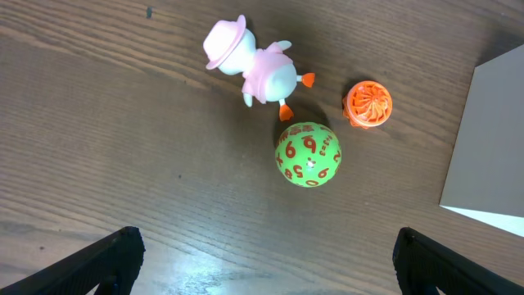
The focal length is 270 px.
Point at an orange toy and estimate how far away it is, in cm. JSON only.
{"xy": [368, 104], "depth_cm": 29.5}
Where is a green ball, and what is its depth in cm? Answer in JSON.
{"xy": [309, 154], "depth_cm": 24.2}
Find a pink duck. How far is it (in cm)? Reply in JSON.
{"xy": [258, 65], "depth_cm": 27.8}
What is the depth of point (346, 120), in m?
0.318
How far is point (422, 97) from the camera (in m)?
0.329
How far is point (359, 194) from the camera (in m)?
0.308
